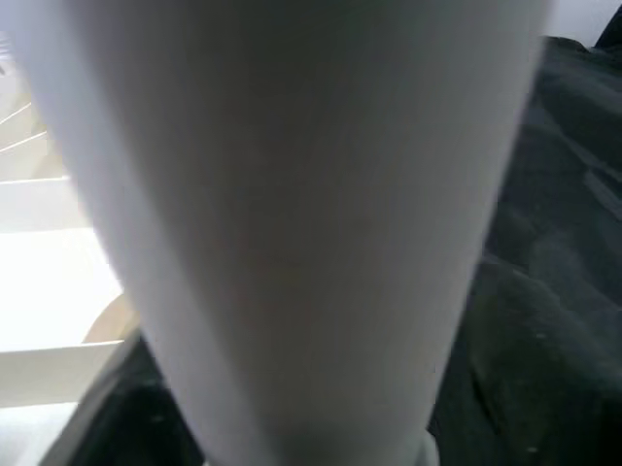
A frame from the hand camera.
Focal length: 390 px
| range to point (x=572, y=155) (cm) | 29 |
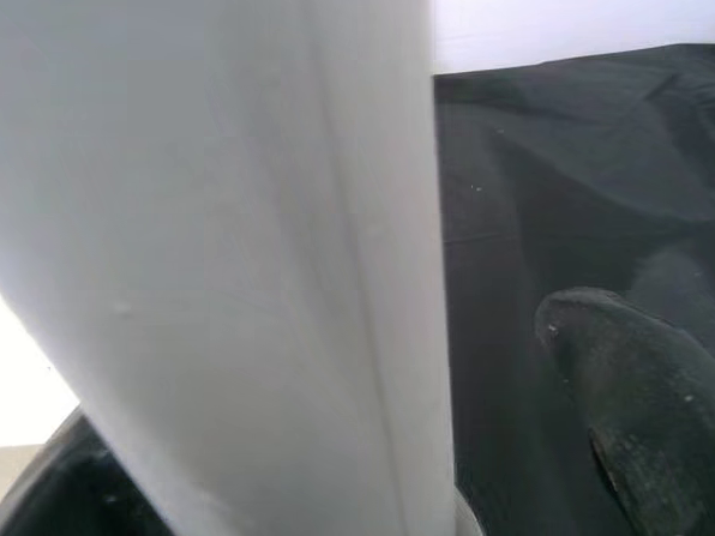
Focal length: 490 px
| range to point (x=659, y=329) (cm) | 7 |
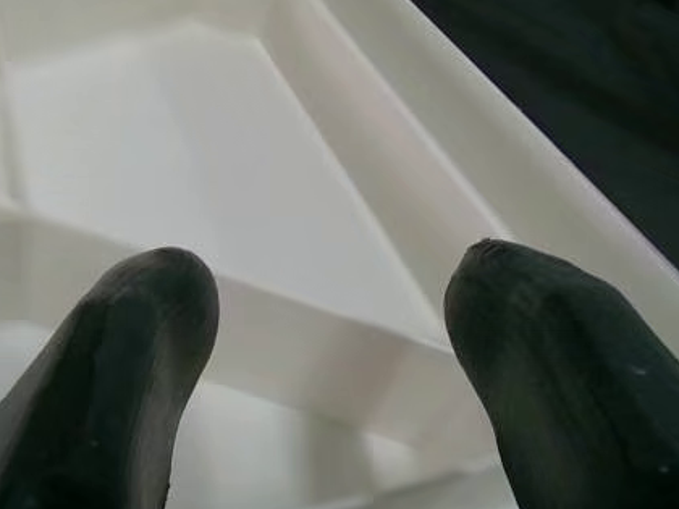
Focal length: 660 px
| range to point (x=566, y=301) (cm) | 8 |
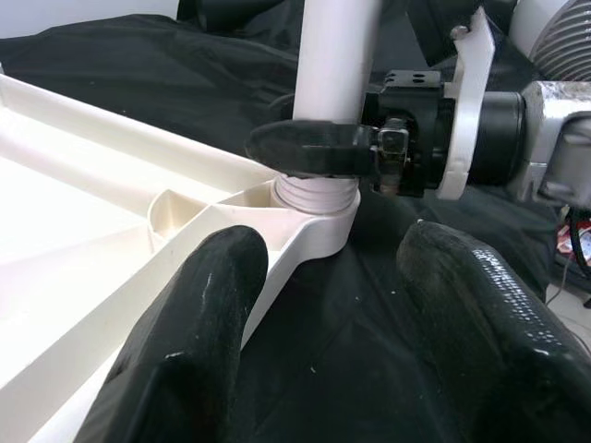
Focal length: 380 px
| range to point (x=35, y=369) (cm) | 11 |
